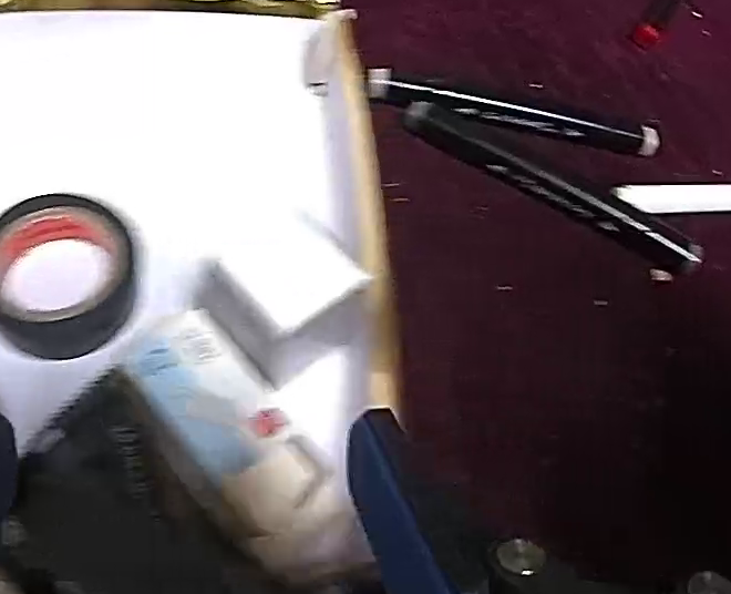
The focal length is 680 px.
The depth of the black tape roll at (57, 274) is 223mm.
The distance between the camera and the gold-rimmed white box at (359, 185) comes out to 227mm.
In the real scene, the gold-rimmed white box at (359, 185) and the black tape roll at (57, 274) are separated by 111mm, point to point.
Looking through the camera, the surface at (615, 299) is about 275mm away.
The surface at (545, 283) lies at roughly 272mm from the camera.
